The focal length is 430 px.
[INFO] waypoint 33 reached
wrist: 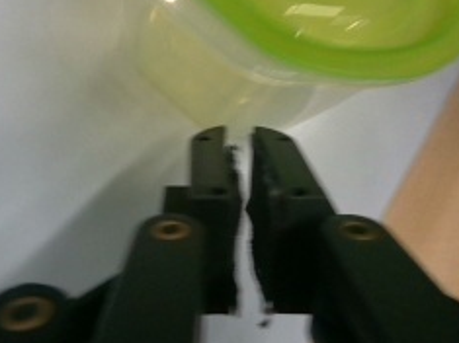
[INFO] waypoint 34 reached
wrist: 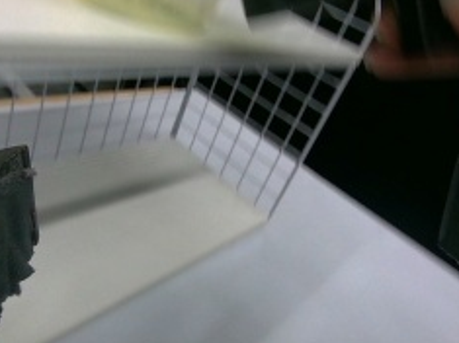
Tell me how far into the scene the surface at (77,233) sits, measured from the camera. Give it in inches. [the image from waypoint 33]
4.5
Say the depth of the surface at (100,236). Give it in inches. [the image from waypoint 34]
12.9
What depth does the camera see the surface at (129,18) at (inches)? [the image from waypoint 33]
5.7
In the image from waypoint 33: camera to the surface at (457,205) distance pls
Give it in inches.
7.6
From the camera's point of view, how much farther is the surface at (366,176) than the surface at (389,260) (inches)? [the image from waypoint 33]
3.6
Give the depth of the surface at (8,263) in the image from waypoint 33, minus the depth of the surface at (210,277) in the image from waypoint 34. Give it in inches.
-10.1
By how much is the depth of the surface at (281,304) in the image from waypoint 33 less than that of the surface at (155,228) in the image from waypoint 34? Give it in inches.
11.0
